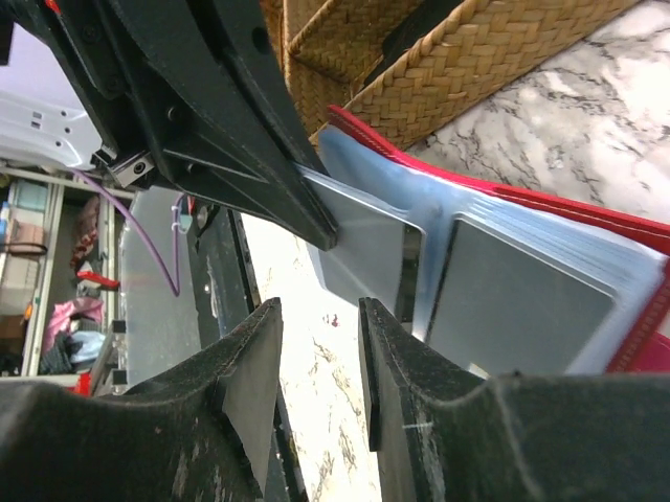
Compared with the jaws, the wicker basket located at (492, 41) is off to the right.
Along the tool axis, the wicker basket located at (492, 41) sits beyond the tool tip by 10.6 centimetres.
